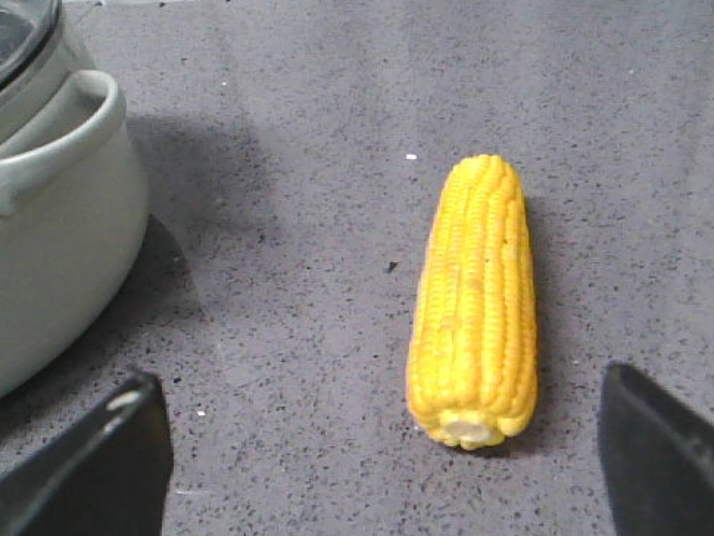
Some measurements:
(1) Which of these two is further from the camera: pixel (333,2), pixel (711,474)?
[A] pixel (711,474)
[B] pixel (333,2)
Solution: B
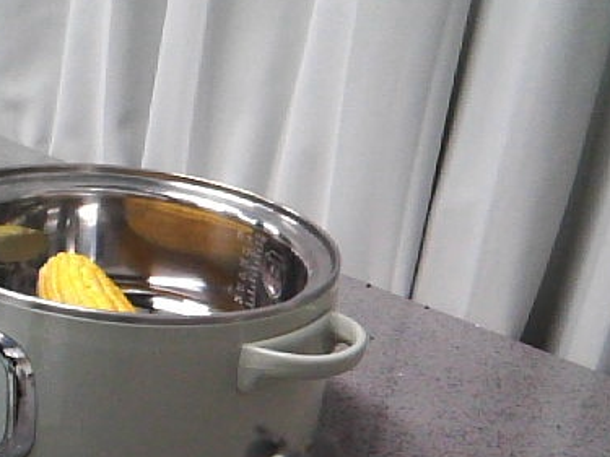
(2) Which of these two is further from the camera: pixel (174,28), pixel (464,83)?
[A] pixel (174,28)
[B] pixel (464,83)
Solution: A
